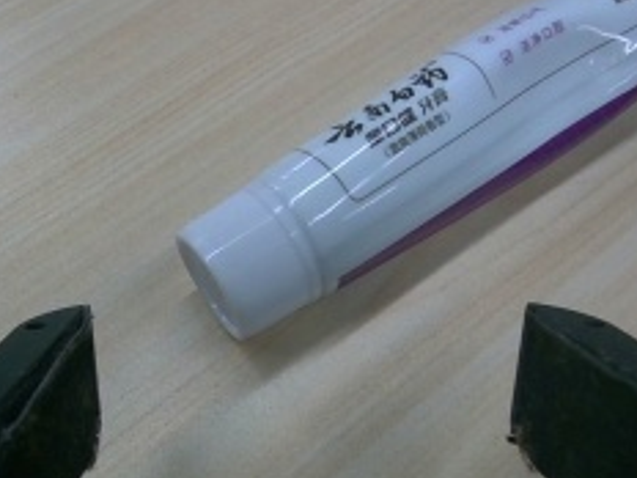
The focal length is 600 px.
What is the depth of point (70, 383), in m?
0.085
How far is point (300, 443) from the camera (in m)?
0.124
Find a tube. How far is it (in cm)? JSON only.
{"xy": [492, 111], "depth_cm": 13.1}
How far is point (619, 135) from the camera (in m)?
0.158
